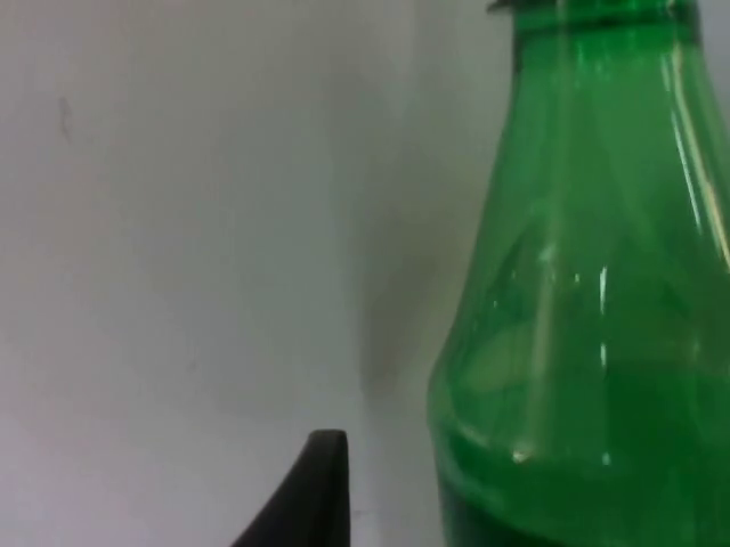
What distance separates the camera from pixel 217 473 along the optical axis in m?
0.15

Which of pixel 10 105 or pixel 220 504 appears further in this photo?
pixel 220 504

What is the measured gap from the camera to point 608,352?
146mm

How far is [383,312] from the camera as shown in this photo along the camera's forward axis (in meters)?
0.14

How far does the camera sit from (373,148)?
5.39 inches

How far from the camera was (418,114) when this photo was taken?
13.6cm

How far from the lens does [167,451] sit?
5.78 inches

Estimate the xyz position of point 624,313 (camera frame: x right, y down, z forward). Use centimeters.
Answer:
(5.3, 0.6, 14.6)

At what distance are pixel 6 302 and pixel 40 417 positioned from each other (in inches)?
0.96

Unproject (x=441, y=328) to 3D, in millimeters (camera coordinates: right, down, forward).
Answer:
(15, 9, 146)

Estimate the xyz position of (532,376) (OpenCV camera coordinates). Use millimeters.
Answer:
(34, 19, 148)

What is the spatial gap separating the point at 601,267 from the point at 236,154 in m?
0.08

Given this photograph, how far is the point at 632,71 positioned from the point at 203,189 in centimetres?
8.6

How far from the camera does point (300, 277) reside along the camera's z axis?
14.1 cm

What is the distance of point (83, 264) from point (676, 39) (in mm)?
123

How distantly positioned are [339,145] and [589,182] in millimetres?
51

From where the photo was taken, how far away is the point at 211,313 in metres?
0.14

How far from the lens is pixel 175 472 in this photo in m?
0.15
